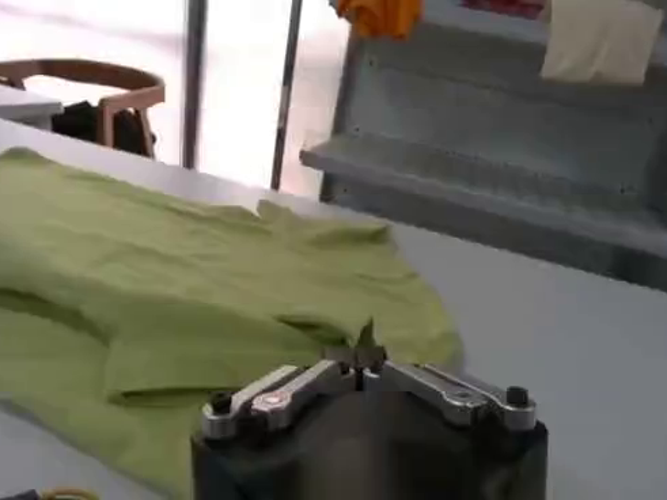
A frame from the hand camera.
Operator: Depth reading at the point at (193, 114)? Tell me briefly.
Robot: Looks like 184.5 cm.
Operator: Please determine how far apart the point at (527, 76) and the point at (136, 192) are. Tell me briefly.
Robot: About 114.0 cm apart.
Operator: In this picture, how far from the camera is the point at (340, 41)? Tell me briefly.
Robot: 142.0 cm from the camera.
Operator: Work out how far the point at (660, 186) is from the camera's viewpoint. Tell me briefly.
Robot: Estimated at 117.9 cm.
Operator: How far is the point at (227, 265) beyond the point at (117, 405) as seen from the camera? Answer in a sentence.
Robot: The gap is 15.4 cm.
Operator: Range to the point at (527, 76)? Answer in a sentence.
Robot: The point at (527, 76) sits about 123.9 cm away.
